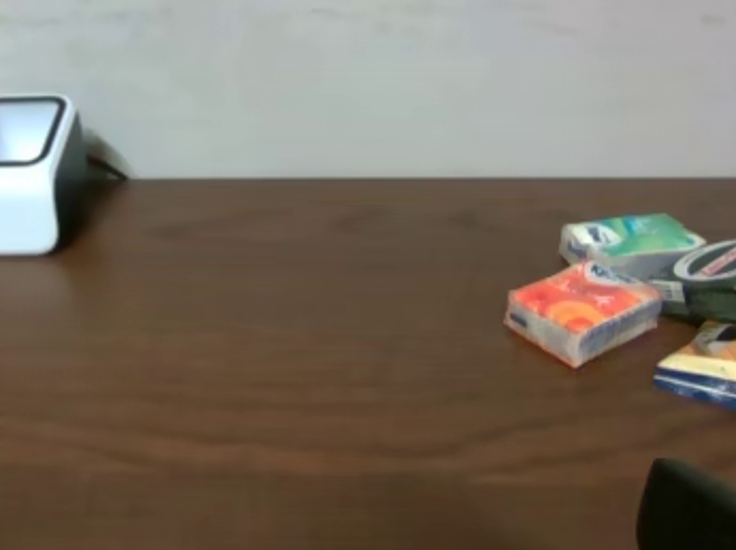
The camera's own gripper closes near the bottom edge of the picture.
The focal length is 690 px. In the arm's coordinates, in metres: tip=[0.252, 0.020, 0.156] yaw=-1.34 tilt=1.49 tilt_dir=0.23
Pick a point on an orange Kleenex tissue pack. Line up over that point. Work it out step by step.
Orange Kleenex tissue pack: at (587, 308)
Where the gripper would land: below the image
Offset right in the image ≈ 0.168 m
Offset up in the image ≈ 0.260 m
Image right, in the arm's axes = (cos(yaw), sin(yaw)) = (cos(-1.34), sin(-1.34)) = (0.229, -0.973)
Image up, in the arm's axes = (-sin(yaw), cos(yaw)) = (0.973, 0.229)
Move = offset right × image right + offset up × image up = 0.168 × (0.229, -0.973) + 0.260 × (0.973, 0.229) = (0.291, -0.104) m
New position = tip + move = (0.252, 0.020) + (0.291, -0.104) = (0.543, -0.084) m
Distance to move = √(0.291² + (-0.104)²) = 0.309 m
Lined up already (within 0.02 m)? 0.309 ≥ 0.02, so no
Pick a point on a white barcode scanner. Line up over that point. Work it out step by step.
White barcode scanner: at (13, 171)
Where the gripper would land: below the image
Offset right in the image ≈ -0.187 m
Offset up in the image ≈ 0.395 m
Image right, in the arm's axes = (cos(yaw), sin(yaw)) = (cos(-1.34), sin(-1.34)) = (0.229, -0.973)
Image up, in the arm's axes = (-sin(yaw), cos(yaw)) = (0.973, 0.229)
Move = offset right × image right + offset up × image up = -0.187 × (0.229, -0.973) + 0.395 × (0.973, 0.229) = (0.342, 0.272) m
New position = tip + move = (0.252, 0.020) + (0.342, 0.272) = (0.594, 0.292) m
Distance to move = √(0.342² + 0.272²) = 0.437 m
Lined up already (within 0.02 m)? 0.437 ≥ 0.02, so no
